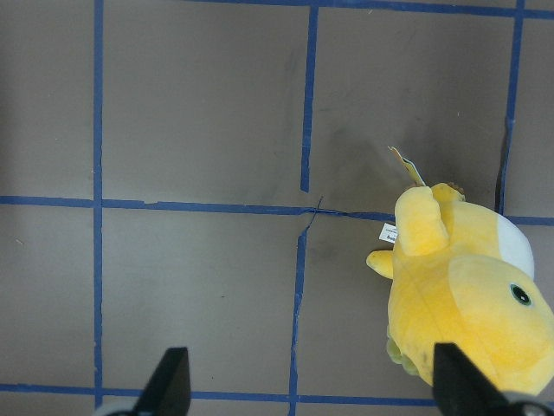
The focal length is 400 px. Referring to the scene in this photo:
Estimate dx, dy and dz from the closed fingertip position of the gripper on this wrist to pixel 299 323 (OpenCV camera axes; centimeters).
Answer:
(1.4, 8.0, 32.6)

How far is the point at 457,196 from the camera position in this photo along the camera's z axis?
15.85 inches

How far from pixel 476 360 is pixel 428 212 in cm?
12.3

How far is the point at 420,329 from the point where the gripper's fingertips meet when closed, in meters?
0.16

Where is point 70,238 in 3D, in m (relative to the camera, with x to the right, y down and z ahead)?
(-0.246, 0.035, 0.475)

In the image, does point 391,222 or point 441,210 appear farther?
point 391,222

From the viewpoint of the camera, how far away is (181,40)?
0.45 m

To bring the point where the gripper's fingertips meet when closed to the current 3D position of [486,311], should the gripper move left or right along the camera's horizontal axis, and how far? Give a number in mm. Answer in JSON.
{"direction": "right", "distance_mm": 128}

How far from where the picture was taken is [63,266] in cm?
47.8

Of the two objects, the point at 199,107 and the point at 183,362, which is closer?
the point at 183,362

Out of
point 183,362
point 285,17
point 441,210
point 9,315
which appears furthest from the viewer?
point 9,315

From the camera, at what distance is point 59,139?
0.46 m

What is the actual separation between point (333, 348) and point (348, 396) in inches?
2.55

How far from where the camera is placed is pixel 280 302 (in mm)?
484

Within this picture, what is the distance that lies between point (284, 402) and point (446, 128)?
0.38 meters

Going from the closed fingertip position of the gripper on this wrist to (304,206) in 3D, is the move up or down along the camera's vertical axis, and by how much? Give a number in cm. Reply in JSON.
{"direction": "up", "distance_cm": 6.1}

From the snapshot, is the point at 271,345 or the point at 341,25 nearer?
the point at 341,25

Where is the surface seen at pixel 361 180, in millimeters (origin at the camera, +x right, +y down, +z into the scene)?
(97, -34, 470)

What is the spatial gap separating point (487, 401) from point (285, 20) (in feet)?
1.43

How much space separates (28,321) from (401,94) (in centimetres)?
51.8

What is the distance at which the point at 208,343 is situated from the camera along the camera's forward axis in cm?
48.8

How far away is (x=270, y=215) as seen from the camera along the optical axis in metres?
0.47

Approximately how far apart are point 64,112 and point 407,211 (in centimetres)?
39.1

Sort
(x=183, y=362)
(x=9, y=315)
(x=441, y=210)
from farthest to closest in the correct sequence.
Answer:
(x=9, y=315) > (x=441, y=210) > (x=183, y=362)

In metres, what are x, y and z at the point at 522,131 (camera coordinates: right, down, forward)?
(0.283, -0.091, 0.465)

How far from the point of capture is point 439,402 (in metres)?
0.14

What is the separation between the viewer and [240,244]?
1.563ft
